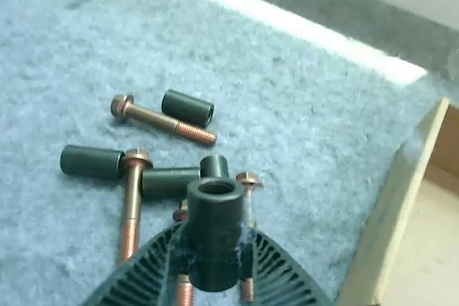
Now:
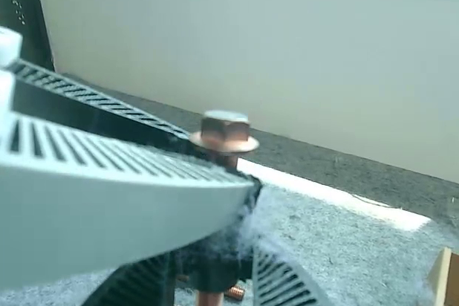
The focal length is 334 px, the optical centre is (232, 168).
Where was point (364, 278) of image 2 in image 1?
[345, 130]
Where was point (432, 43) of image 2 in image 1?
out of view
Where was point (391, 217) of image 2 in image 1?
[384, 67]
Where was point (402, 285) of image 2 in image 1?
[383, 138]
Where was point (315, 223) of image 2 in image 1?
[301, 69]
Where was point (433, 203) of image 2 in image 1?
[434, 53]
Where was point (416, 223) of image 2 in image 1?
[410, 75]
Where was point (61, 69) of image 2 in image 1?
out of view
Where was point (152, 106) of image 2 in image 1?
out of view
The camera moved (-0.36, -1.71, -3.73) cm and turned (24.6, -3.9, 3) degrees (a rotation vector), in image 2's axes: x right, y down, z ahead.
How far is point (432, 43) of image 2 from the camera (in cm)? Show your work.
In image 1: out of view, so can't triangulate
Depth: about 37.5 cm
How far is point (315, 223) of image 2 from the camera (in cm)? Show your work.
In image 1: (301, 69)
Lens distortion: small
Corrected for the turn = (301, 69) rotated by (-24.6, 3.9, -3) degrees = (321, 211)
Parallax in y = 211 - 223 = -12 px
Pixels from centre = 211 - 168 = 43 px
Depth = (focal length * move down - pixels from centre * move ahead) / parallax = (334 * (-1.71) - 43 * (-3.73)) / (-12) = (-571.14 - (-160.39)) / (-12) = -410.75 / (-12) = 34.2 cm
